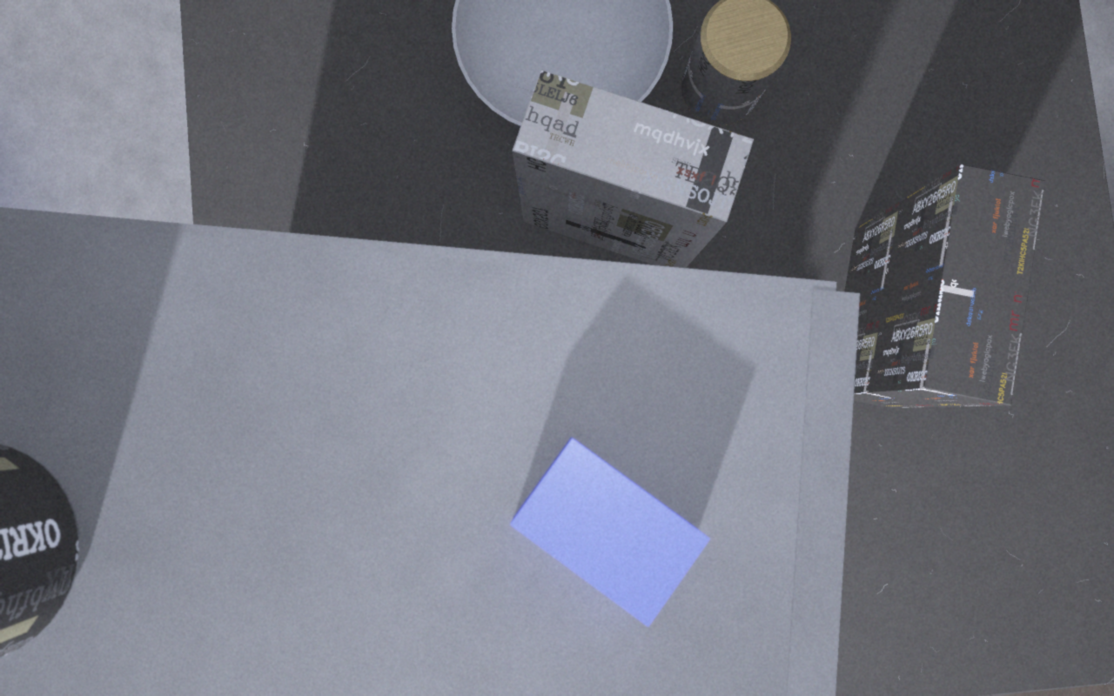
Would the block at (x=609, y=531) be farther from the viewpoint than the can at (x=734, y=59)?
No.
From this vantage point, how far off is the box at (x=624, y=172)? (in centimeters)
The camera is separated from the box at (x=624, y=172) by 55.0 cm.
How much distance lies between the block at (x=609, y=531) and the box at (x=624, y=172), point to point? (in centimeters)
The distance from the block at (x=609, y=531) to the box at (x=624, y=172) is 34.2 cm.
